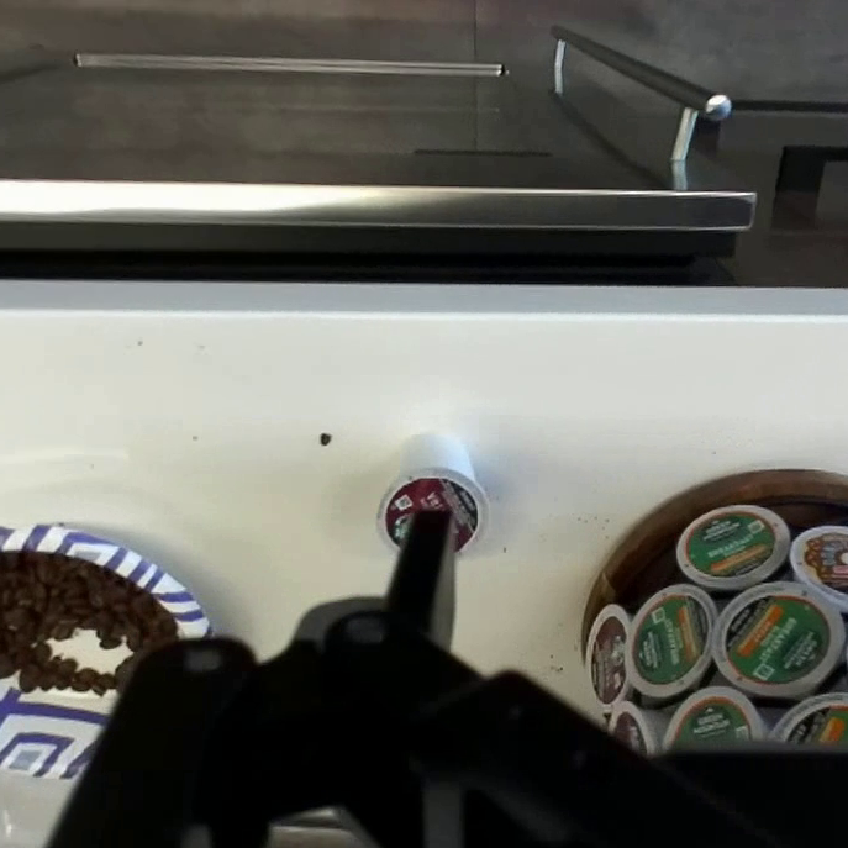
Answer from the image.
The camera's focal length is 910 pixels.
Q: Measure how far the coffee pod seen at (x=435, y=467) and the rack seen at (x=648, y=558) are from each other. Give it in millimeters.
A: 122 millimeters
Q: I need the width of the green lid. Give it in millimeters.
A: 49 millimeters
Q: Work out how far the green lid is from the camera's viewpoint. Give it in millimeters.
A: 346 millimeters
